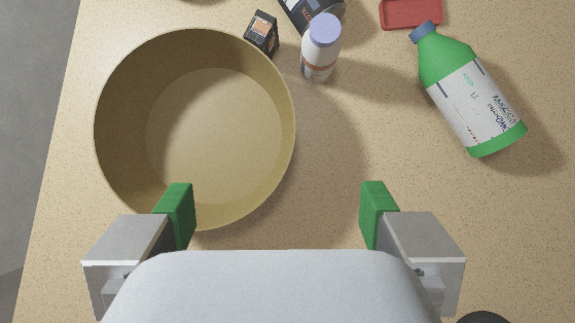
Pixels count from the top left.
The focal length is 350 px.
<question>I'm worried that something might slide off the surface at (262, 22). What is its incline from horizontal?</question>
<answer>approx. 0°</answer>
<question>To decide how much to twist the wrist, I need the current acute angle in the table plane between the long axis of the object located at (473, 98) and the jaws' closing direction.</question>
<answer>approx. 58°</answer>
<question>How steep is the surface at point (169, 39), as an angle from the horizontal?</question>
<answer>approx. 88°</answer>
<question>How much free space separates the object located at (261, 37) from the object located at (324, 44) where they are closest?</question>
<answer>approx. 4 centimetres</answer>
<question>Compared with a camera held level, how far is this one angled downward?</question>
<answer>approx. 89°</answer>
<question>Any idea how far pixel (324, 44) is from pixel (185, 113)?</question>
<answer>approx. 22 centimetres</answer>
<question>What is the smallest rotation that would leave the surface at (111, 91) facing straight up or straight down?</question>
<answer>approx. 88°</answer>
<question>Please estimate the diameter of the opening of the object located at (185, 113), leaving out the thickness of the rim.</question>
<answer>approx. 21 centimetres</answer>
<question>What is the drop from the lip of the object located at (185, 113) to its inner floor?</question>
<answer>approx. 9 centimetres</answer>
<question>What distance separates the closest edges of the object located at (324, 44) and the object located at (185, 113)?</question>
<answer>approx. 3 centimetres</answer>
